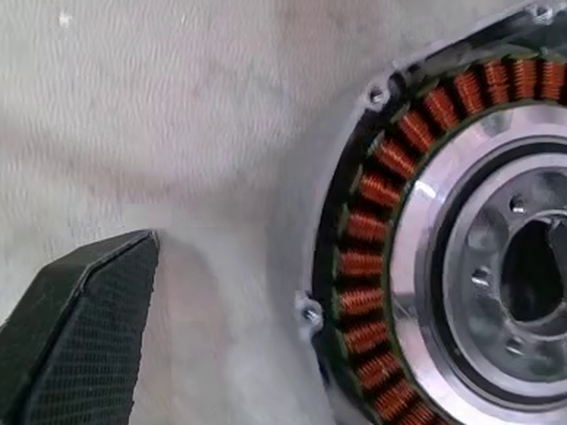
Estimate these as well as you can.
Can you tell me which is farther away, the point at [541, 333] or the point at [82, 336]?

The point at [541, 333]

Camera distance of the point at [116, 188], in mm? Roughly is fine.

Approx. 108 mm

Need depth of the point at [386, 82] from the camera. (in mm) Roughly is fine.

Approx. 97 mm

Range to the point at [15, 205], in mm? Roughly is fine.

Approx. 103 mm

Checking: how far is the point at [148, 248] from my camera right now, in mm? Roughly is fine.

Approx. 91 mm

